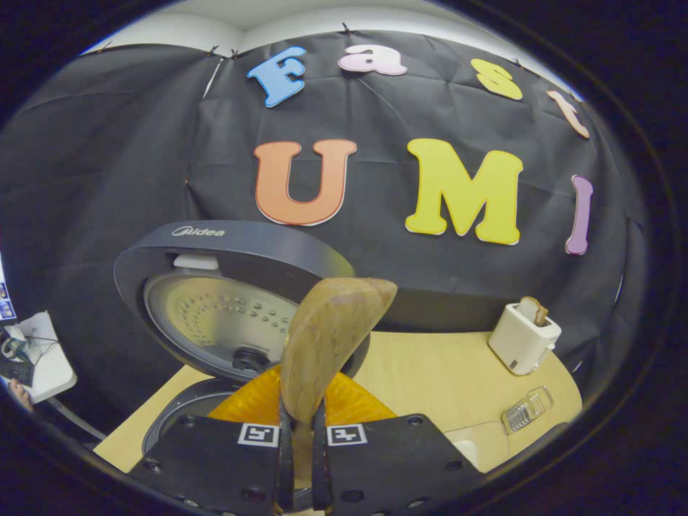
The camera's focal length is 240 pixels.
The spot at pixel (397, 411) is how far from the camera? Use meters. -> 0.370 meters
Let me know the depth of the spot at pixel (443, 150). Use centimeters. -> 57.0 centimeters
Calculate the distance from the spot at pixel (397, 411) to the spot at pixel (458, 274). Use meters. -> 0.442 meters
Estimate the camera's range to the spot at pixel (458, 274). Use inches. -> 24.7 inches
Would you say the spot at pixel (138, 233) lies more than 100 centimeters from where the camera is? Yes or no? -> No
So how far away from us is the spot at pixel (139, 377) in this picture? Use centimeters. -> 54.1 centimeters
